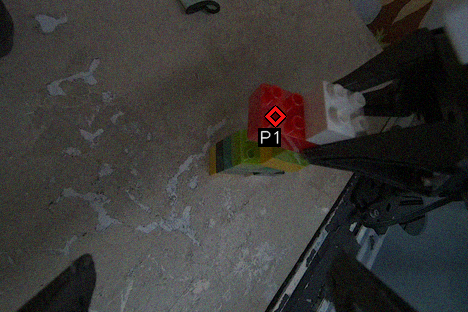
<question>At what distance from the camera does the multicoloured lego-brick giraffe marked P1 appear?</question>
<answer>About 15.3 centimeters.</answer>
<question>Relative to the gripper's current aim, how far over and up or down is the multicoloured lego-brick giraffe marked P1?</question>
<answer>Right 3.6 centimeters and up 2.6 centimeters.</answer>
